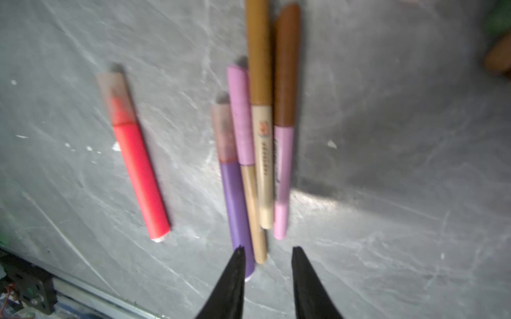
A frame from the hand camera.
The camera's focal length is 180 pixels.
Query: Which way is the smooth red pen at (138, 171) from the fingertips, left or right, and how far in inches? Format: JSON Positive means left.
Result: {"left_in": 4.0}
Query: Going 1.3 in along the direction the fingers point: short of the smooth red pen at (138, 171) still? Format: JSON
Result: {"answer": true}
